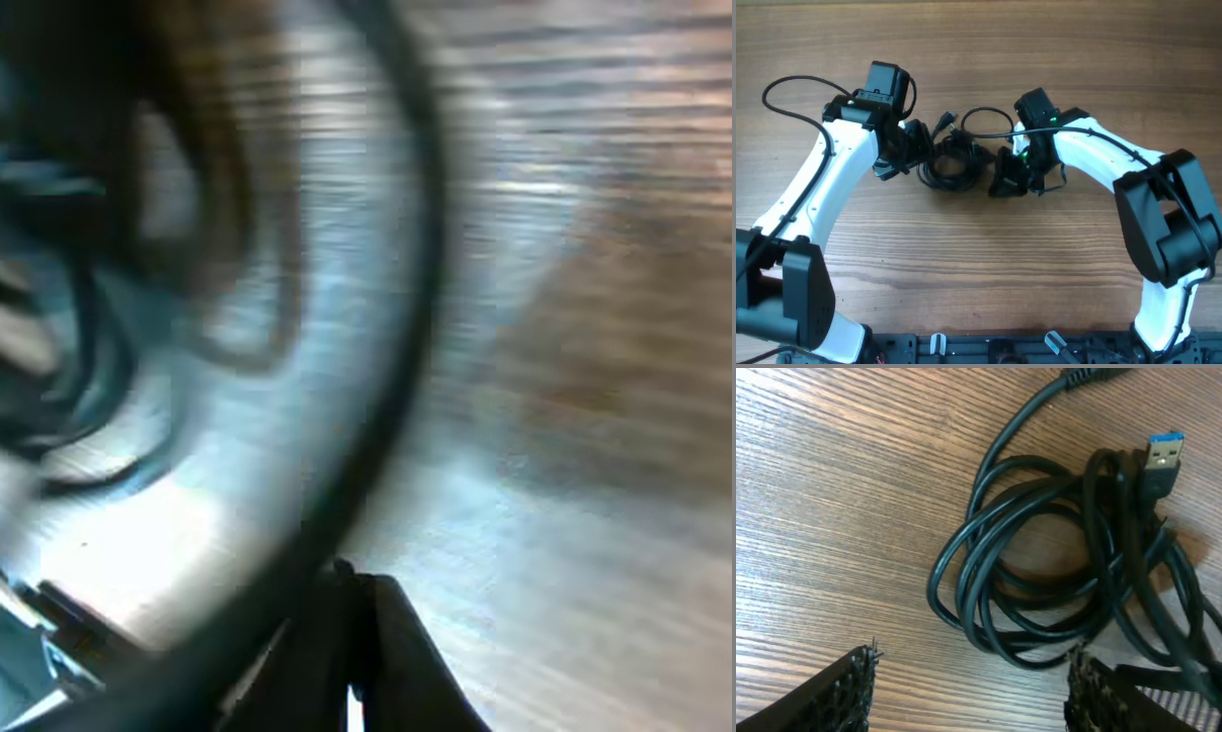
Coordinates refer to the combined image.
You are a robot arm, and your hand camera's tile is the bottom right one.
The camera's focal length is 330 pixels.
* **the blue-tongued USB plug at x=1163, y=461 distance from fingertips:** 12.0 centimetres
